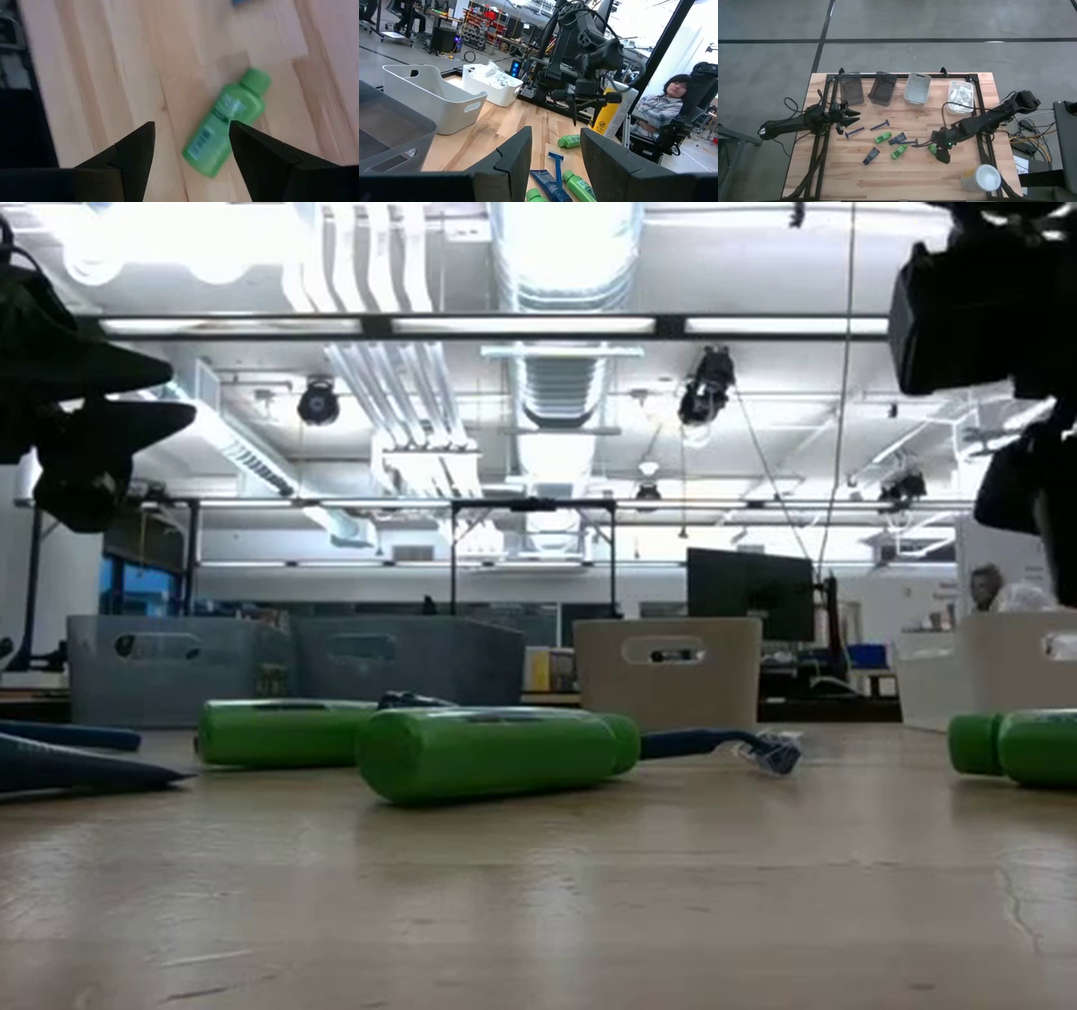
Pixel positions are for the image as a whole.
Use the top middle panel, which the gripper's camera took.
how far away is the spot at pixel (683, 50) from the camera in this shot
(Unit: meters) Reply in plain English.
Looking through the camera, the spot at pixel (683, 50) is about 3.462 meters away.

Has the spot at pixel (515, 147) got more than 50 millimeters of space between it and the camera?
yes

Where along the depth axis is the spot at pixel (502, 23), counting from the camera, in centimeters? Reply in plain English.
From the lens, the spot at pixel (502, 23) is about 399.5 centimeters away.

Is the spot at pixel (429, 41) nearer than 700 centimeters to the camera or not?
yes

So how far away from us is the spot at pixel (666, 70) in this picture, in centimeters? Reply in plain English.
Seen from the camera, the spot at pixel (666, 70) lies at a depth of 359.0 centimeters.

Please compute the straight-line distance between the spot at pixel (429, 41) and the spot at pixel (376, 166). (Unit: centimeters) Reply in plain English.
The spot at pixel (429, 41) and the spot at pixel (376, 166) sit about 402.7 centimeters from each other.

